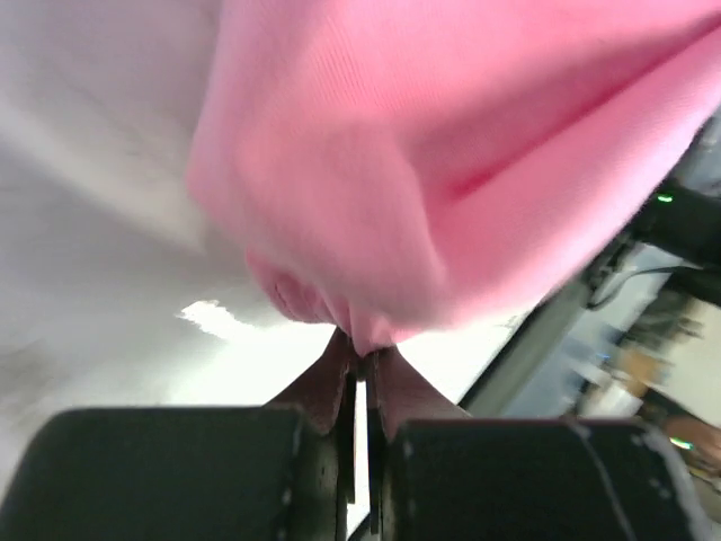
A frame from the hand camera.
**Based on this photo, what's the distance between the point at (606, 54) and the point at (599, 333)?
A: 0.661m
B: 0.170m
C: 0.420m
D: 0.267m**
A

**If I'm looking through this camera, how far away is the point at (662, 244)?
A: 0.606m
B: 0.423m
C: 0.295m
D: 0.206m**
B

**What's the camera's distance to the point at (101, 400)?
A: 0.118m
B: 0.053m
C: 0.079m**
A

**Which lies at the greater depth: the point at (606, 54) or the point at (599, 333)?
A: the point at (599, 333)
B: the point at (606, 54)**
A

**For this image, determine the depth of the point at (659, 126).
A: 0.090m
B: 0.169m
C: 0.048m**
A

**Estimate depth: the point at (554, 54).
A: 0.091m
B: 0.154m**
A

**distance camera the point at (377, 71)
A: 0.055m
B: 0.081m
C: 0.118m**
B

